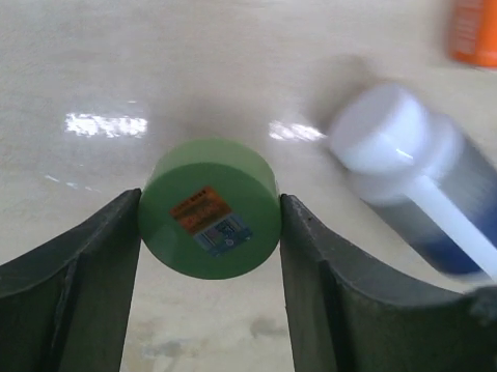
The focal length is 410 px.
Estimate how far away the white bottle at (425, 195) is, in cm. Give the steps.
Physical size ~ 4.5 cm
Endpoints: (393, 227), (474, 147)
Size in pixels = sqrt((474 - 393)**2 + (227 - 147)**2) = 114 px
Depth = focal length * physical size / size in pixels = 410 * 4.5 / 114 = 16.2 cm
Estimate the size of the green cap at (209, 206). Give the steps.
Physical size ~ 5.0 cm
Endpoints: (209, 139), (209, 279)
Size in pixels = 279 - 139 = 140 px
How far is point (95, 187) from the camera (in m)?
0.200
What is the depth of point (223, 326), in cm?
22.9
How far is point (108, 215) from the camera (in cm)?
11.5
